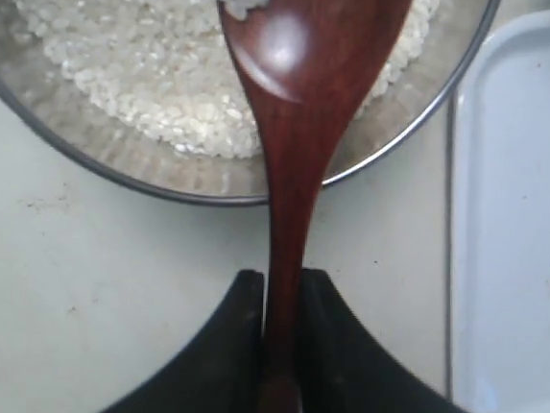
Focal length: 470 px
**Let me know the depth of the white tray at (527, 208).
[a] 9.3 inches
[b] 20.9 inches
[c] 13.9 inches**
a

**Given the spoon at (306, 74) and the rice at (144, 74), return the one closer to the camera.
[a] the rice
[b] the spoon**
b

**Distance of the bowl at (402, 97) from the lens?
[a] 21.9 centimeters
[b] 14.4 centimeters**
b

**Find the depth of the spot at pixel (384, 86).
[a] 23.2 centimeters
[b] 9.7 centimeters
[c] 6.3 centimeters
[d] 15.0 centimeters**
d

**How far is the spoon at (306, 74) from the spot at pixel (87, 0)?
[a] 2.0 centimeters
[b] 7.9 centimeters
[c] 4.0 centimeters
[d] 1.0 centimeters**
b

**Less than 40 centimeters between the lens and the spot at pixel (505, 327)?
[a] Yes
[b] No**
a

